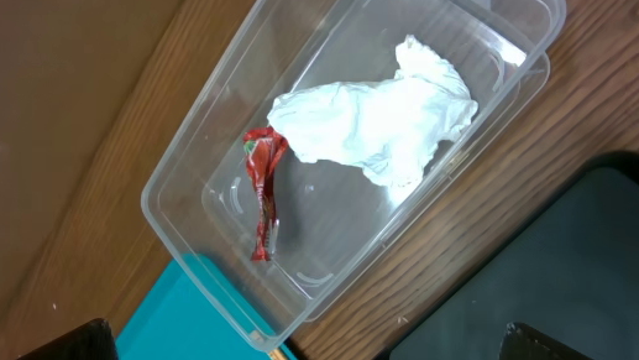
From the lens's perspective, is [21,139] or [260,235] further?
[21,139]

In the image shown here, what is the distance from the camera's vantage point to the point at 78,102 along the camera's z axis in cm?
47.0

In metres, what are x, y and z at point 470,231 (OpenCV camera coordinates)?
(0.128, 0.045, 0.345)

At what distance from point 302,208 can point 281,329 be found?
0.132 meters

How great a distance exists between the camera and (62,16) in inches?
15.46

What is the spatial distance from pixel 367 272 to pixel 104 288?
38.3 centimetres

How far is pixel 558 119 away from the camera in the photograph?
318 millimetres

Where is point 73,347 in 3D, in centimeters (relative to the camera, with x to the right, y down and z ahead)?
(-4.9, 3.3, 7.6)

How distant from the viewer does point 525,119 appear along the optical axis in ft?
1.075

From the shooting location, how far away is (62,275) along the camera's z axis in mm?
576

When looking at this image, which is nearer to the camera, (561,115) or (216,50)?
(561,115)

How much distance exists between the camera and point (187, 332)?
0.473 meters

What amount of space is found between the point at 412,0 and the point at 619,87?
0.578ft

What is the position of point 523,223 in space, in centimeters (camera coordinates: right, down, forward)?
(16.4, 3.5, 32.7)

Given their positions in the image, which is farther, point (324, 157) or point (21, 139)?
point (21, 139)

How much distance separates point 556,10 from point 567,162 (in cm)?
13.4

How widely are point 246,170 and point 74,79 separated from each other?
0.227 m

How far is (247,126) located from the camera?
428 millimetres

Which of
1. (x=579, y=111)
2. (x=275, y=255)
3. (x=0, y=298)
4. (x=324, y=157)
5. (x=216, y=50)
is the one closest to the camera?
(x=579, y=111)

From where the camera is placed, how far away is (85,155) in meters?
0.535

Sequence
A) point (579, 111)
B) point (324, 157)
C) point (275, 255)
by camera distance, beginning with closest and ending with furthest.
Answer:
point (579, 111), point (324, 157), point (275, 255)

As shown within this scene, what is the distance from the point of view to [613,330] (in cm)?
30.1
